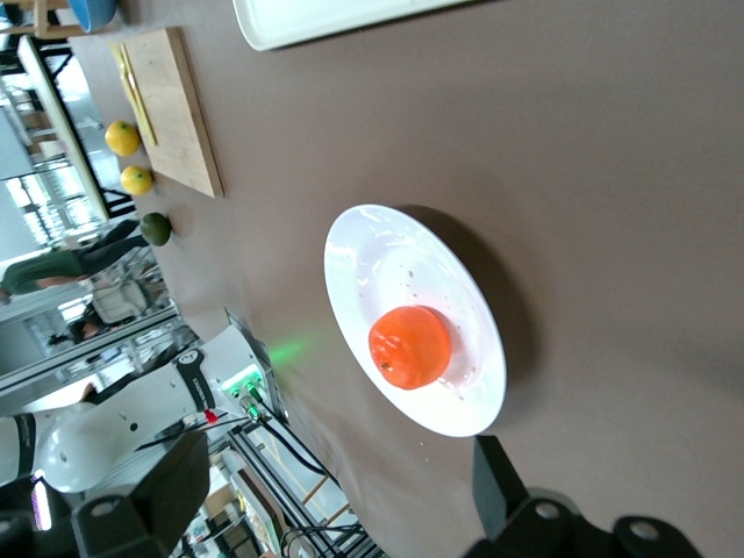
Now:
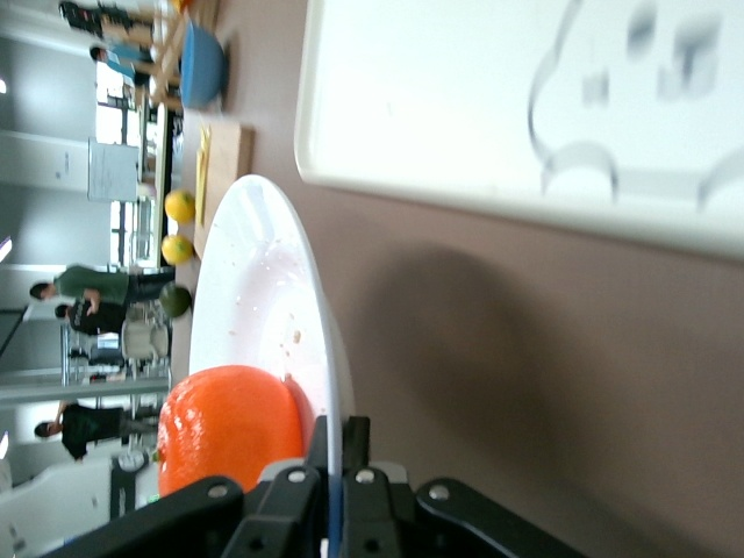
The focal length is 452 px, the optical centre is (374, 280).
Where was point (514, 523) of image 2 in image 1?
on the gripper
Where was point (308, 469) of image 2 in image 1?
on the gripper
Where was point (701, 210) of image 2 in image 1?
out of view
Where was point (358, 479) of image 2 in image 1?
on the gripper
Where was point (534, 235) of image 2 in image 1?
[448, 15]
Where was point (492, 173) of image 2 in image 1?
out of view
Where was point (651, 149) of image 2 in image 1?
out of view
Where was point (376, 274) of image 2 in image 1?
[349, 96]
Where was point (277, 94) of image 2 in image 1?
out of view
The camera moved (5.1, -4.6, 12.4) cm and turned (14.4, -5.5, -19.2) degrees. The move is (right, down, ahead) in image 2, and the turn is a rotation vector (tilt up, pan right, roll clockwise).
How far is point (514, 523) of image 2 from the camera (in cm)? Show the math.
In image 1: it moves with the camera, so can't triangulate
Depth ≈ 9.8 cm
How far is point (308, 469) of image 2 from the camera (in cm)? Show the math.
In image 1: it moves with the camera, so can't triangulate
Depth ≈ 12.2 cm
